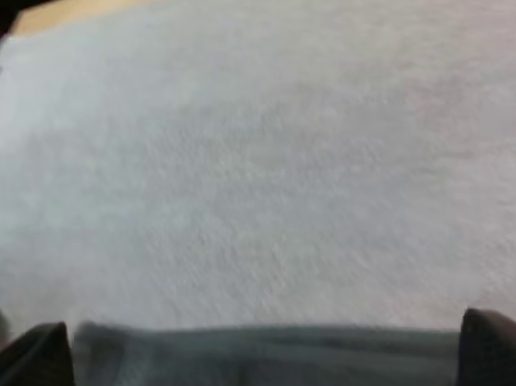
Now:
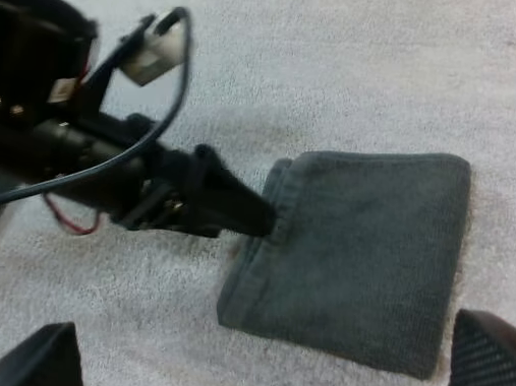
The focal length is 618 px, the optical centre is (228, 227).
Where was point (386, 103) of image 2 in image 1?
[407, 264]
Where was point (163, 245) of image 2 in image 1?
out of view
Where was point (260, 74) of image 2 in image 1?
[228, 230]
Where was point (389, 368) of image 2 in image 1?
out of view
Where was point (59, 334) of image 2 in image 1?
on the gripper
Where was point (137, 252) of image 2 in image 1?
out of view
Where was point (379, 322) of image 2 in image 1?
out of view
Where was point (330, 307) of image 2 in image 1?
out of view
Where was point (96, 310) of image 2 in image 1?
out of view
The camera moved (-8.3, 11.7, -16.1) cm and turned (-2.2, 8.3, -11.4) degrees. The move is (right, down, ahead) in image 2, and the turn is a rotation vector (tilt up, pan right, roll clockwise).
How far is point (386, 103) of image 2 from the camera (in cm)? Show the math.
Same point in image 1: (407, 264)
Lens distortion: small
With the camera's turn undone = (407, 264) rotated by (2.2, -8.3, 11.4) degrees = (305, 264)
Parallax in y = 264 - 103 = 161 px
Pixels from centre = 264 - 227 = 37 px
Depth = (focal length · move down - pixels from centre · move ahead) / parallax = (618 · 11.7 - 37 · (-16.1)) / 161 = (7230.6 - (-595.7)) / 161 = 7826.3 / 161 = 48.6 cm
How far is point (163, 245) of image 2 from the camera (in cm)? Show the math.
Same point in image 1: out of view, so can't triangulate
Estimated depth ≈ 49.6 cm
